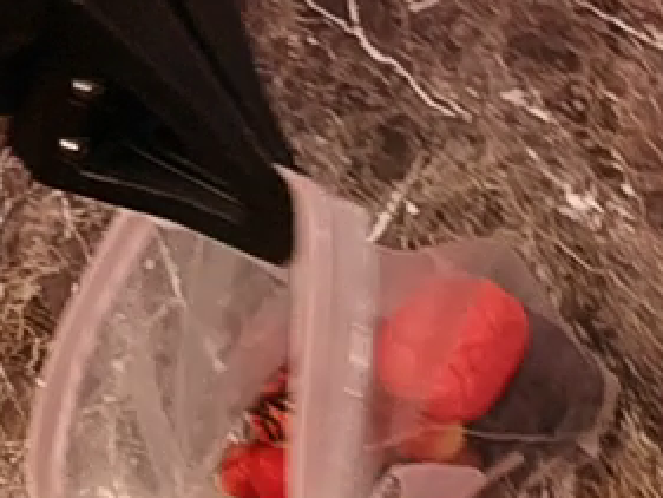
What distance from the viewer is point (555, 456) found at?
1.351 feet

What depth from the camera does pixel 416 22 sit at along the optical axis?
668mm

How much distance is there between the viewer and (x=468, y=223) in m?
0.523

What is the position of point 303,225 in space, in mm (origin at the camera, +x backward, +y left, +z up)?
(-181, 6, 5)

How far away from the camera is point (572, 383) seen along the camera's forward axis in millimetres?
436

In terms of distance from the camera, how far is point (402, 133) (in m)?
0.588

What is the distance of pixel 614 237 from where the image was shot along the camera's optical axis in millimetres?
489

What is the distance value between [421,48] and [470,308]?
0.347 m

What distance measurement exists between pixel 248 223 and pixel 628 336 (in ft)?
1.062

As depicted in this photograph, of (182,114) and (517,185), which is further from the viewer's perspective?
(517,185)

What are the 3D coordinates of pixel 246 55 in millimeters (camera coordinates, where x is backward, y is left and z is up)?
(-187, 20, 46)

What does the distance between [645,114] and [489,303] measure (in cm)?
27.2

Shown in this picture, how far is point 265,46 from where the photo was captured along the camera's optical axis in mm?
697

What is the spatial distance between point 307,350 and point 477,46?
511mm

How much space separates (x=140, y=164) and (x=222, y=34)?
4.2 cm

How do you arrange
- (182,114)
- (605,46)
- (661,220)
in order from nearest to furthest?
(182,114)
(661,220)
(605,46)

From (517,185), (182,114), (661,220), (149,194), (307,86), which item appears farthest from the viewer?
(307,86)

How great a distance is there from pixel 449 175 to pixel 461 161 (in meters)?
0.015

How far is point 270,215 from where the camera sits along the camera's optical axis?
182 millimetres

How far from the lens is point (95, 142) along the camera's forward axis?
0.200m

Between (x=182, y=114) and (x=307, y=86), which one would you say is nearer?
(x=182, y=114)

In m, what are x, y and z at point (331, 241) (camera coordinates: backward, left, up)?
(-0.178, 0.000, 0.002)
